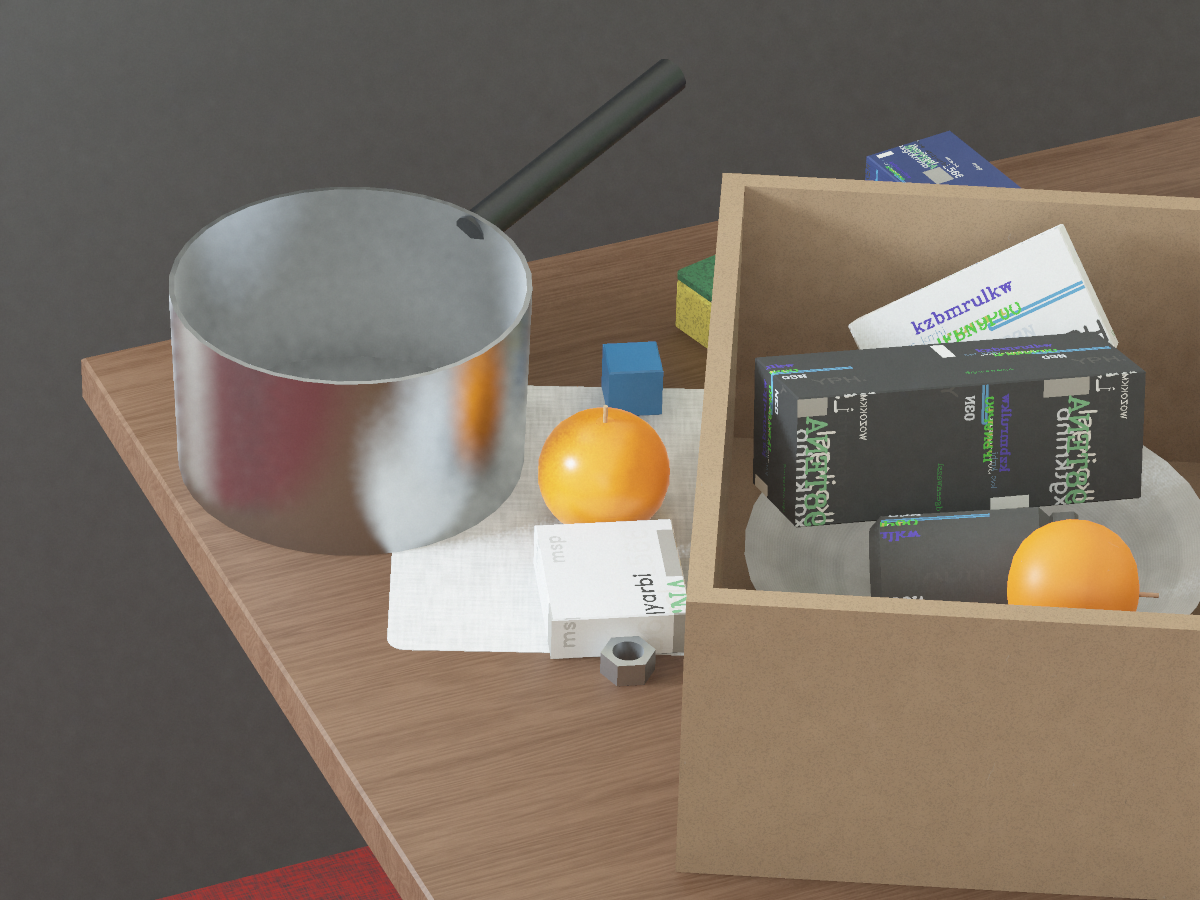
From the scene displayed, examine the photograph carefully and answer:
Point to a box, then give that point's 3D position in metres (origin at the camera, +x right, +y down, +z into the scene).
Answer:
(948, 428), at (0.180, -0.011, 2.853)

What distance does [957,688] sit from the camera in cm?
272.4

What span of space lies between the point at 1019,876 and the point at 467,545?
407 millimetres

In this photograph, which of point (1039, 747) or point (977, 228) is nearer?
point (1039, 747)

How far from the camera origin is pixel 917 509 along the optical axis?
2.86m

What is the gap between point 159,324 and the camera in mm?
3505

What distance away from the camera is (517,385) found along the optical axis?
3.03 m

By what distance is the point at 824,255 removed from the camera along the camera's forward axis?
3.04 metres

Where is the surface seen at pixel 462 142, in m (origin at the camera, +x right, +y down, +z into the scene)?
(-0.088, -0.196, 3.525)

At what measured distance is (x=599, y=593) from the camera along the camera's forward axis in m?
2.95

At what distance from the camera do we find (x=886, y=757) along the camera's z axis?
275.1 cm

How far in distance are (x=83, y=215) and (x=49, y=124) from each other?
0.07 metres

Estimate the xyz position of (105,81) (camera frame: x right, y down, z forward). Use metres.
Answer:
(-0.303, -0.226, 3.388)

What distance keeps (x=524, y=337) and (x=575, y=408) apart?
0.418ft

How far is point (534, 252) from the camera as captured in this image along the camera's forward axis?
3.60m

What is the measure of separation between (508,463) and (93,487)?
1.872 feet

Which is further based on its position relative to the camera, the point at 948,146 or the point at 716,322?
the point at 948,146

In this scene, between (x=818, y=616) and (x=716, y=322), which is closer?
(x=818, y=616)

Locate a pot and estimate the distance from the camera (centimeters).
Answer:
(367, 322), 316.2 centimeters
